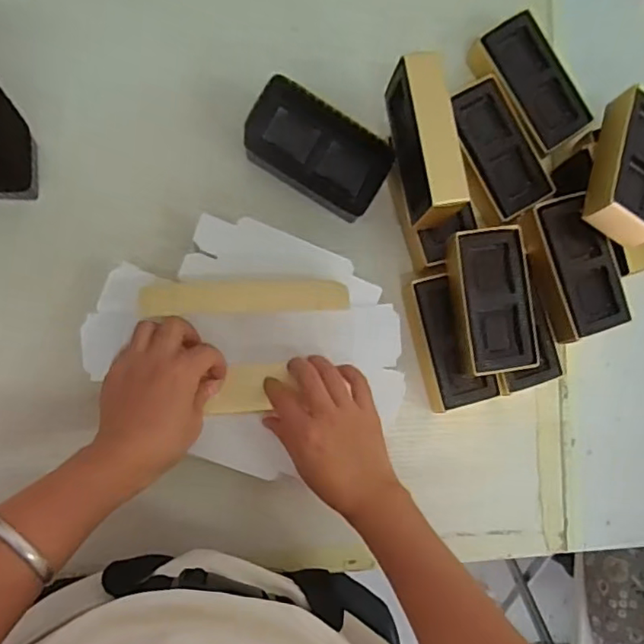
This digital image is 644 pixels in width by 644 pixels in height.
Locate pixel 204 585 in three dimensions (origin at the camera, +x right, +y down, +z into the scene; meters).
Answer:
(-0.073, 0.163, 0.334)

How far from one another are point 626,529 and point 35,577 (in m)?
0.51

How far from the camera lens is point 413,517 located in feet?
1.29

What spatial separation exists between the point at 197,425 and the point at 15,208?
0.802 feet

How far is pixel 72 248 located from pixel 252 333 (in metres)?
0.17

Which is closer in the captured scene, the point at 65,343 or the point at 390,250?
the point at 65,343

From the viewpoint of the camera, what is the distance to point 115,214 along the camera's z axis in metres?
0.51

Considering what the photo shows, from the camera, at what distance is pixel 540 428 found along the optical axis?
0.53 metres

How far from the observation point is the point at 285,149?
1.646 ft

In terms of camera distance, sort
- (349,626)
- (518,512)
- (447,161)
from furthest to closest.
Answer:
(518,512) → (447,161) → (349,626)

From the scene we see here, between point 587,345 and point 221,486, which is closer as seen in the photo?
point 221,486

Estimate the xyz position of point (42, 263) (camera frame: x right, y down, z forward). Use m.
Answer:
(-0.231, -0.044, 0.497)

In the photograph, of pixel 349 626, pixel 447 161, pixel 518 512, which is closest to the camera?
pixel 349 626

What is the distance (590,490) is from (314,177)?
37.7cm

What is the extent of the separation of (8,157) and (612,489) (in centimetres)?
57.8

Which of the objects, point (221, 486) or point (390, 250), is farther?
point (390, 250)

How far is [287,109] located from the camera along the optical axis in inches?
19.94

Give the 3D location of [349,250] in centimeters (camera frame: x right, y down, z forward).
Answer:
(2.4, -5.8, 53.4)

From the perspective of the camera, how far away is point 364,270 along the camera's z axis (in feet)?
1.75

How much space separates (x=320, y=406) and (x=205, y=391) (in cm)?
10.0

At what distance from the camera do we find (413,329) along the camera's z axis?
1.722ft

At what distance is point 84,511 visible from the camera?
0.34m

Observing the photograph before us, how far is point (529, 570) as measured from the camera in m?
0.96
